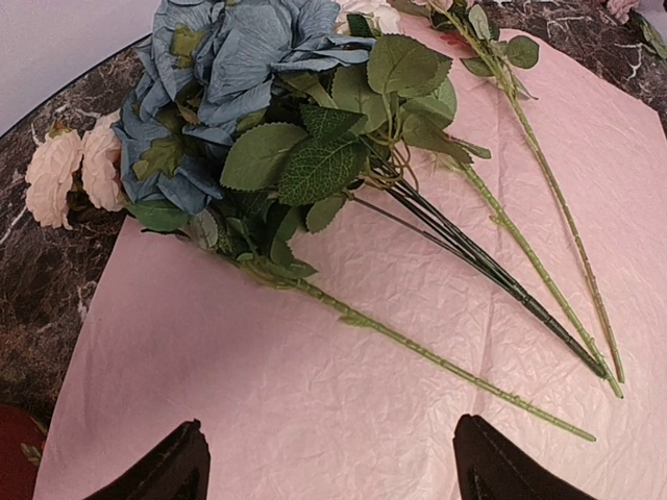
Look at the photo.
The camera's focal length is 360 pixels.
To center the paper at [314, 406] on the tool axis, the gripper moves 0.4 inches to the left and 3.2 inches down.
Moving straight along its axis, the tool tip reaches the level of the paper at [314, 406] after 3.3 inches.
